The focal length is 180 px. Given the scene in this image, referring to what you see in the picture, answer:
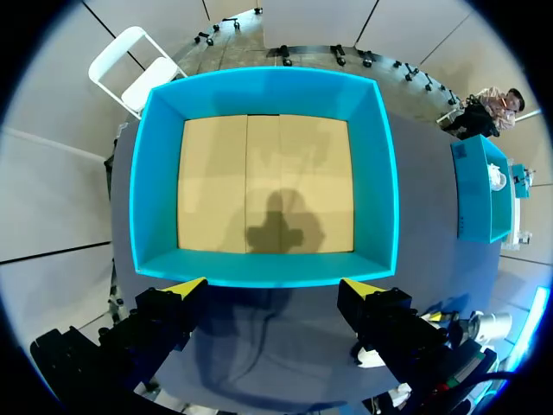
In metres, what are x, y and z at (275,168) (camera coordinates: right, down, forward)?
(0.001, -0.082, 0.339)

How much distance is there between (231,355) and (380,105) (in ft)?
1.961

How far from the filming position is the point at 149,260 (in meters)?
0.232

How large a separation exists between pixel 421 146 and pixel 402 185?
0.148 meters

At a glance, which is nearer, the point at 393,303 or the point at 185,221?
the point at 393,303

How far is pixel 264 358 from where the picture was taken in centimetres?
34.4

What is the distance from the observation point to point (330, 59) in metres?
1.117

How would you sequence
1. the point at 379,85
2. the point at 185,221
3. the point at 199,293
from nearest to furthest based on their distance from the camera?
the point at 199,293 < the point at 185,221 < the point at 379,85

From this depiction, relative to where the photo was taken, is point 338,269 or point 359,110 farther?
point 359,110

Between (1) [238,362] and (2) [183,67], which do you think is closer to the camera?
(1) [238,362]

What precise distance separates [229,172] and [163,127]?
158mm

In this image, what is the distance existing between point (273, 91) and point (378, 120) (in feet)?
0.572

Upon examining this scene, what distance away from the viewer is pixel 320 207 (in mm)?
338

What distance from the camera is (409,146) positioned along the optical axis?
0.348 meters

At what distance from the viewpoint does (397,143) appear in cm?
34.7

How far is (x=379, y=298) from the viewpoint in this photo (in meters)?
0.068

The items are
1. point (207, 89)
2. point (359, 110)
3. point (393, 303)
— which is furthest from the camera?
point (359, 110)

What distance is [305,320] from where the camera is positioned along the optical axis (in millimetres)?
344

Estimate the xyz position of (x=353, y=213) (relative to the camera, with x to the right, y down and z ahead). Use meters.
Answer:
(0.156, 0.004, 0.338)

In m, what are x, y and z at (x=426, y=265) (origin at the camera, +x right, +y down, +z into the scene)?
(0.405, 0.144, 0.347)

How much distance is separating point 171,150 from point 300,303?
403mm

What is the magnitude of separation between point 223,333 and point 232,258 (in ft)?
0.688

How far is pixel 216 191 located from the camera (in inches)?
13.29
